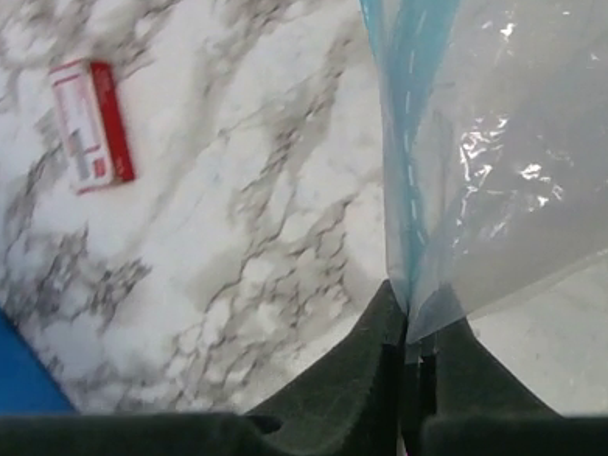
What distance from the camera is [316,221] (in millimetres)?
342

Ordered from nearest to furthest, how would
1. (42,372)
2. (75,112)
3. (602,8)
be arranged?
1. (602,8)
2. (75,112)
3. (42,372)

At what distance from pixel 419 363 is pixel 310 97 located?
247mm

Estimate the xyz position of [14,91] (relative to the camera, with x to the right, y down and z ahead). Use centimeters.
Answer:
(-17.8, -8.7, 47.0)

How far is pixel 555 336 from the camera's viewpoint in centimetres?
27.5

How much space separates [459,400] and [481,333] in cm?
22.8

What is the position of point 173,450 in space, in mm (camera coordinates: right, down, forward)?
(-6, 11, 35)

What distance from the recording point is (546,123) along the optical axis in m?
0.25

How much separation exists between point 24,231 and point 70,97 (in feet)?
0.40

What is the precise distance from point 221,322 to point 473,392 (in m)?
0.32

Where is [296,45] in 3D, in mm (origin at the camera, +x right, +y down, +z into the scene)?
(-3, -87, 329)

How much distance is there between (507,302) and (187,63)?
0.693 feet

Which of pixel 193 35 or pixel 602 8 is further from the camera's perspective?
pixel 193 35

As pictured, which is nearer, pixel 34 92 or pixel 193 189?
pixel 193 189

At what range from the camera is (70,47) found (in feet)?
1.41

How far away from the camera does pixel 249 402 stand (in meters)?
0.40

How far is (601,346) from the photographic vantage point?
263 mm

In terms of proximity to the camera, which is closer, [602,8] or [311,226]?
[602,8]

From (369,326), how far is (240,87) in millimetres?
261

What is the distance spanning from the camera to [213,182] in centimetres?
37.9

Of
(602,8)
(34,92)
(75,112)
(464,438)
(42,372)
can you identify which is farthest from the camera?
(42,372)

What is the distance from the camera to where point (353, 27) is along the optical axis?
12.08 inches

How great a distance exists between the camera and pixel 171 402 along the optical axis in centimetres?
43.7
